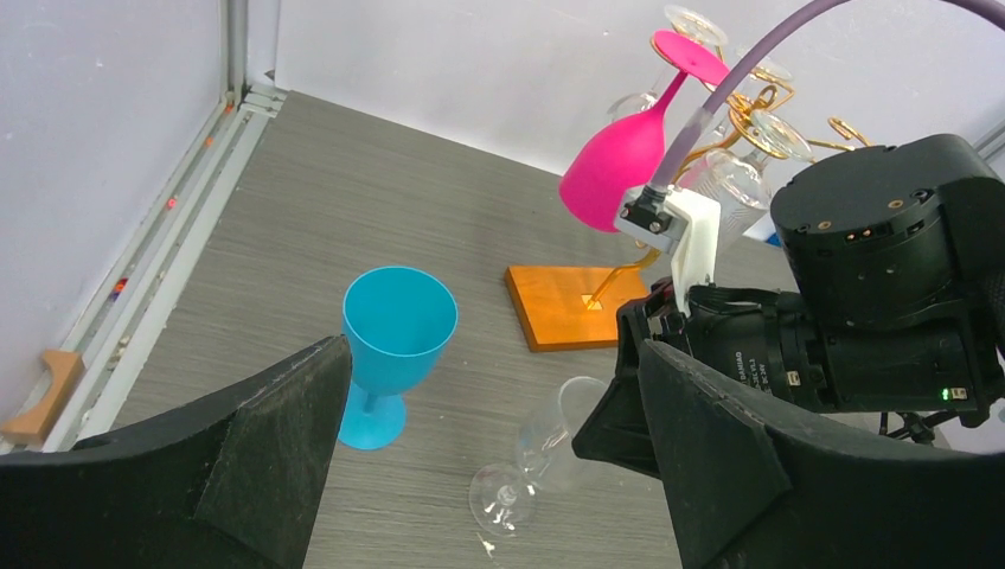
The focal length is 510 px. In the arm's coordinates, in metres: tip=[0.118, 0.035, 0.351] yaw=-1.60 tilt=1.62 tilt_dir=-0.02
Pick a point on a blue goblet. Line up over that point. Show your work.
Blue goblet: at (399, 305)
Spot straight below the gripper: below the picture
Gap right in the picture ≈ -0.003 m
Gap up in the picture ≈ 0.184 m
Picture right, in the arm's axes = (cos(yaw), sin(yaw)) = (cos(-1.60), sin(-1.60)) = (-0.029, -1.000)
Picture up, in the arm's axes = (-sin(yaw), cos(yaw)) = (1.000, -0.029)
Move = gap right × picture right + gap up × picture up = -0.003 × (-0.029, -1.000) + 0.184 × (1.000, -0.029) = (0.184, -0.002) m
Target = tip + move = (0.118, 0.035) + (0.184, -0.002) = (0.302, 0.033) m
Length of the move = √(0.184² + (-0.002)²) = 0.184 m
Lined up before the move (within 0.02 m)? 0.184 ≥ 0.02, so no
